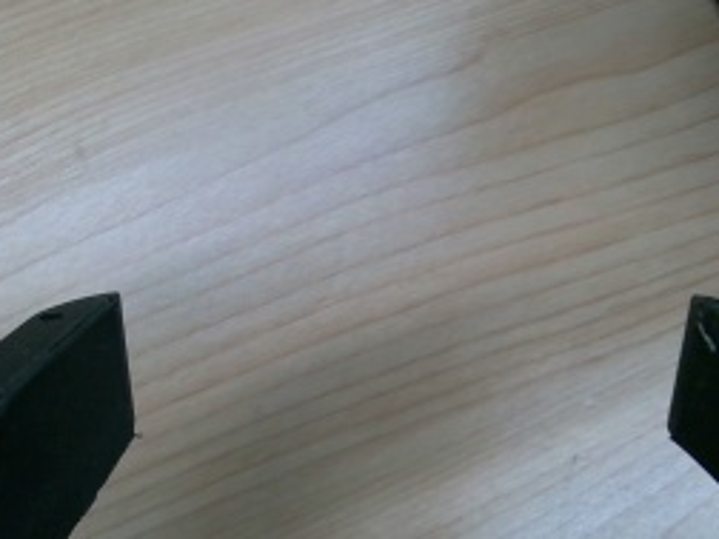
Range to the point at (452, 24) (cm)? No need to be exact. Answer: Depth: 16 cm.
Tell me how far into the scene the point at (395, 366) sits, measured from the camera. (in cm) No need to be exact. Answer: 14 cm from the camera.
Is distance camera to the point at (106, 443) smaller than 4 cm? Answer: no
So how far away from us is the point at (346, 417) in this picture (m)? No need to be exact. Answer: I'd estimate 0.14 m.
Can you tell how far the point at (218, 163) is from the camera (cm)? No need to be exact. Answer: Estimated at 15 cm.
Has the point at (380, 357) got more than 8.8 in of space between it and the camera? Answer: no
